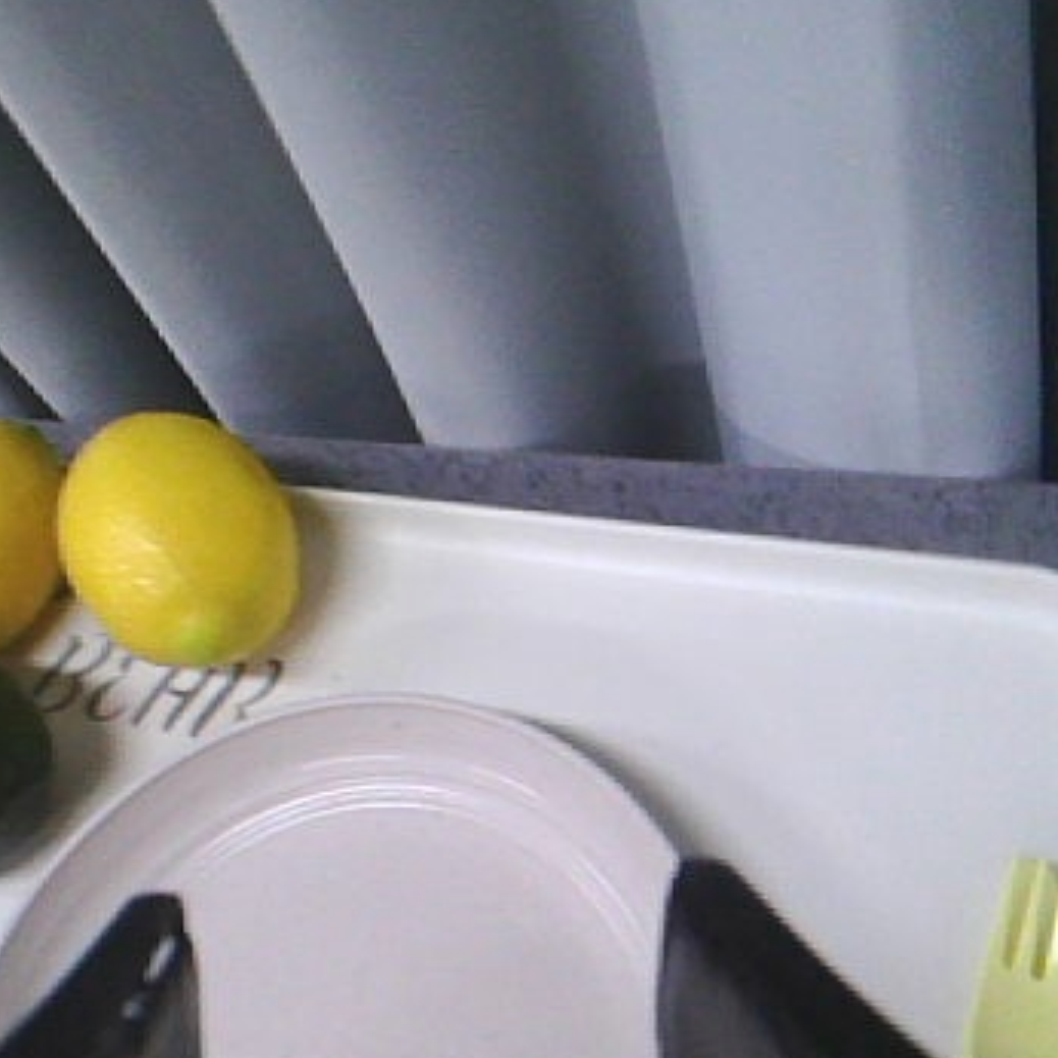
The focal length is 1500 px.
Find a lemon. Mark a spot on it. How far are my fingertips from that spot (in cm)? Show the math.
Where the fingertips would meet: pixel (453, 992), depth: about 11.7 cm
Lemon: pixel (175, 524), depth: about 40.2 cm
Ahead = object depth - fingertip depth = 40.2 - 11.7 = 28.5 cm
Right of the fingertips: about -6.7 cm
Down from the fingertips: about -4.7 cm
Straight-line distance = sqrt(ahead^2 + right^2 + down^2) = sqrt(28.5^2 + (-6.7)^2 + (-4.7)^2) = 29.7 cm
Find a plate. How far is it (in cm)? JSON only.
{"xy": [420, 891], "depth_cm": 38.6}
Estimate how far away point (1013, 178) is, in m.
0.330
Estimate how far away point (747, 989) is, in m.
0.092
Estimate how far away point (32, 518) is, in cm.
45.4
